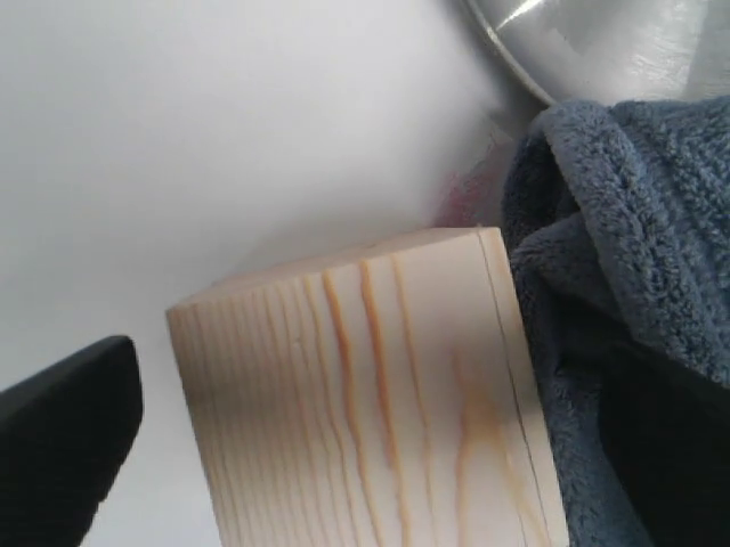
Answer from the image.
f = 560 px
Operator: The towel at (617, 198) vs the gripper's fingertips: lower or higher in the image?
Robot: higher
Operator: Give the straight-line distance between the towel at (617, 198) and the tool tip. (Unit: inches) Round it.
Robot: 3 inches
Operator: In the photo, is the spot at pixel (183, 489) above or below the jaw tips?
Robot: below
